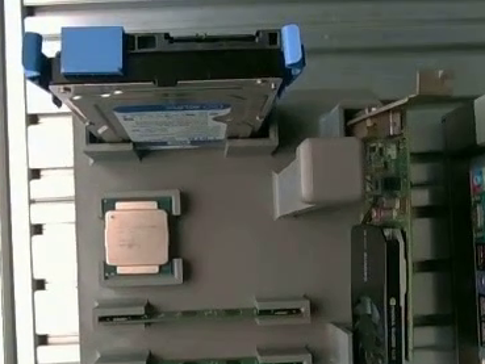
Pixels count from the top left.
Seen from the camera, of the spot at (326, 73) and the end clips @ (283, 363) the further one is the spot at (326, 73).
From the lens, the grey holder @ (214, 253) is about 14.2 inches away.
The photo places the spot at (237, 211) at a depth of 14.5 inches.
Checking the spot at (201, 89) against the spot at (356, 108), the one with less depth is the spot at (201, 89).
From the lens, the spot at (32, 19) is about 15.0 inches away.
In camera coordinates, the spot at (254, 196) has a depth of 14.6 inches.
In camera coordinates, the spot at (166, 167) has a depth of 14.4 inches.
